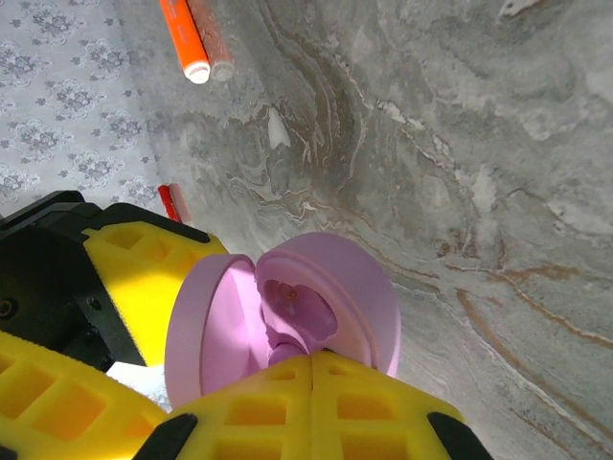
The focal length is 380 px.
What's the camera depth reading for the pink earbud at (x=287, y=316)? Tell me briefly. Depth: 9.3 cm.
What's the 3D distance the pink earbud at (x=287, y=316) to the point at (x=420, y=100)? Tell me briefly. About 6.1 cm, straight-line.
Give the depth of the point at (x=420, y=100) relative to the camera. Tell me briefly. Around 8.7 cm.
